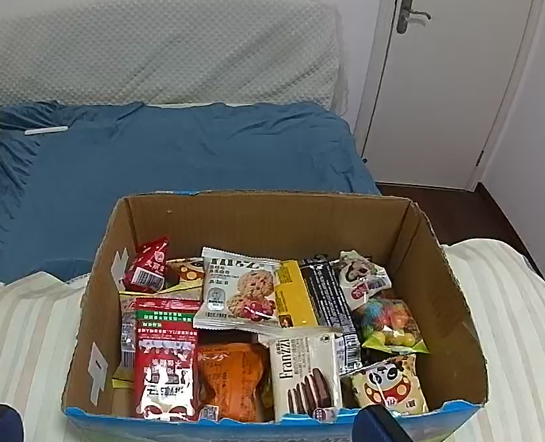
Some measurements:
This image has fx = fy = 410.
orange bag pixel - (230,380)
distance camera to the white headboard cushion at (150,53) - 135cm
Franzzi biscuit pack in frame - Yes
open cardboard box position in the image - (439,265)
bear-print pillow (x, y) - No bear-print pillow in this image
